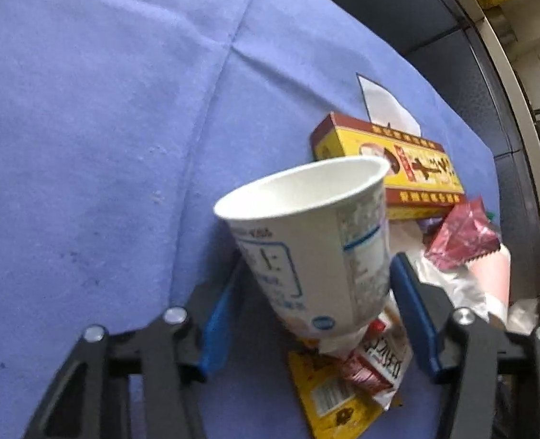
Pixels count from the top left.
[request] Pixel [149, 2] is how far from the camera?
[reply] Approx. 11.8 cm.
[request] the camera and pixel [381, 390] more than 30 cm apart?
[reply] No.
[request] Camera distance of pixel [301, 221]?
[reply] Approx. 8.1 cm.
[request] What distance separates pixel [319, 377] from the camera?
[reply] Approx. 14.1 cm.
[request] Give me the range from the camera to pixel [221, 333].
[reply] Approx. 8.7 cm.
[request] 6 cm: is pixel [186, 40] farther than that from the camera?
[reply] Yes.
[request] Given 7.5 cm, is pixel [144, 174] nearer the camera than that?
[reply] No.
